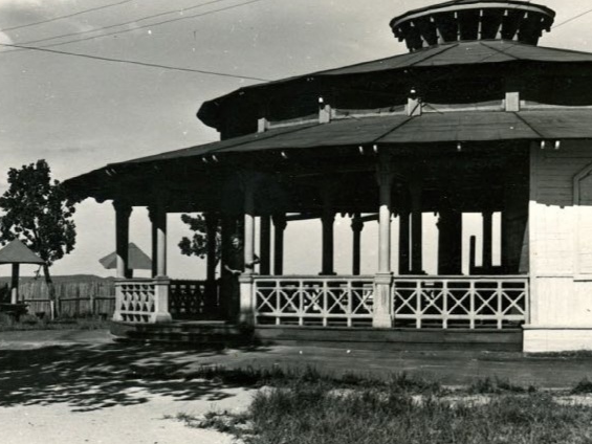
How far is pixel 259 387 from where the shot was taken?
10381mm

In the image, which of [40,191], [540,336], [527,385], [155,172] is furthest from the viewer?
[40,191]

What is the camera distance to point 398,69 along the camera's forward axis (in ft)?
55.0

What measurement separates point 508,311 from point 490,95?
4.69 meters

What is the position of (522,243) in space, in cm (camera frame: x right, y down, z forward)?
(482, 46, 1702)

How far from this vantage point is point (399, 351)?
48.6ft

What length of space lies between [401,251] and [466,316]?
7.42 meters

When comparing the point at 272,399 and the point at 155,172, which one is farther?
the point at 155,172

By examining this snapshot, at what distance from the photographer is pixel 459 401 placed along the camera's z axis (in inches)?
348

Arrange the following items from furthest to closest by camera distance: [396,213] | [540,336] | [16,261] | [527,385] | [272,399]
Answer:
[16,261]
[396,213]
[540,336]
[527,385]
[272,399]

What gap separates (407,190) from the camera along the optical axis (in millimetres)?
21103

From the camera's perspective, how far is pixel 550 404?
8.67 metres

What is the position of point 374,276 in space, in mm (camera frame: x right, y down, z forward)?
(1523, 1072, 15320)

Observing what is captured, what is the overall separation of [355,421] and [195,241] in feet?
151

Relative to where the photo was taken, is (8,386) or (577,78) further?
(577,78)

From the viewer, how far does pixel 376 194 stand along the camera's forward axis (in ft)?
69.7

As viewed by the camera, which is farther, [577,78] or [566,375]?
[577,78]

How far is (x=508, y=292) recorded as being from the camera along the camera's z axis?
17.3 m

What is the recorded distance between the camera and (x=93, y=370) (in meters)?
12.5

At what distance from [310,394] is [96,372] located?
4767mm

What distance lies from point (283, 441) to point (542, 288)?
941 centimetres

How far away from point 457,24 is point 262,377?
1302 centimetres

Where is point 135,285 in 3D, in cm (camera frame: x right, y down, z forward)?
(-372, 147, 1793)
